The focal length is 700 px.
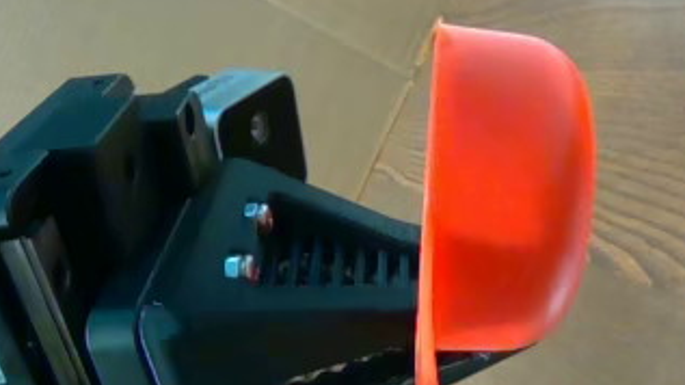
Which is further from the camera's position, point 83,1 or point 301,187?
point 83,1

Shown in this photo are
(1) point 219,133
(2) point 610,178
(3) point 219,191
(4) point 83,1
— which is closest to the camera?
(3) point 219,191

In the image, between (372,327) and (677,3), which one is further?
(677,3)

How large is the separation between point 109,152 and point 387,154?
733 millimetres

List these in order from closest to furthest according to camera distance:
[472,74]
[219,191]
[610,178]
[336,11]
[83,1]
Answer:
[472,74]
[219,191]
[610,178]
[83,1]
[336,11]

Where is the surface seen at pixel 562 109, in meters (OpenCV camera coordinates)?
(0.036, -0.014, 0.114)

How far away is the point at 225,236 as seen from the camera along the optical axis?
5.49 inches

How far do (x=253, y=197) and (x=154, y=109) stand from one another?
2.8cm

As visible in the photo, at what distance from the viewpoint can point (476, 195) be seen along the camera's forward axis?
109mm

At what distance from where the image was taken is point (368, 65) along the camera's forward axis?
0.869 m

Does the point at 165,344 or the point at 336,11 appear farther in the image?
the point at 336,11

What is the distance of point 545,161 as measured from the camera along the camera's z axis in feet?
0.363

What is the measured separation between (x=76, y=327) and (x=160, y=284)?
17mm

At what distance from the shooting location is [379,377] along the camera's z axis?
14.1 centimetres

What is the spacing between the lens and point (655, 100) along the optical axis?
47.0 centimetres

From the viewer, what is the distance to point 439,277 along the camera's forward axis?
0.109 m

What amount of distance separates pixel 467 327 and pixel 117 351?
0.058 m

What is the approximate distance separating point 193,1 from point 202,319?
734 millimetres

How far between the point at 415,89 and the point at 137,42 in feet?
1.060

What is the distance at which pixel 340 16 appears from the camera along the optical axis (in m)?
0.849

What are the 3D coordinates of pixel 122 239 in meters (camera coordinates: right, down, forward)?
(-0.040, 0.009, 0.133)

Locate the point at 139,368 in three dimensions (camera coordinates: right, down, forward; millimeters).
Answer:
(-34, 30, 119)

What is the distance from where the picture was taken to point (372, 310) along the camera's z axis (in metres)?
0.129
